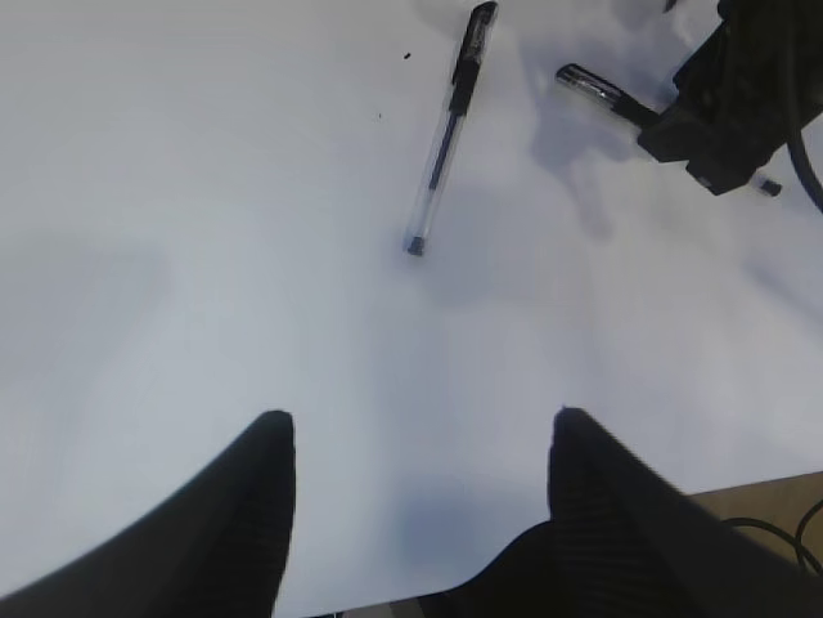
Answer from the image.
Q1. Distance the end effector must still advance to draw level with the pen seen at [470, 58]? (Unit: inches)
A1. About 10.7 inches, forward only.

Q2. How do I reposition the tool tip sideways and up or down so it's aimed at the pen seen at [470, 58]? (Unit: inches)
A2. Go 1.1 inches to the right and 2.6 inches up.

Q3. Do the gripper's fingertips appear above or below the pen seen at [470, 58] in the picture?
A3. In the picture, the gripper's fingertips are below the pen seen at [470, 58].

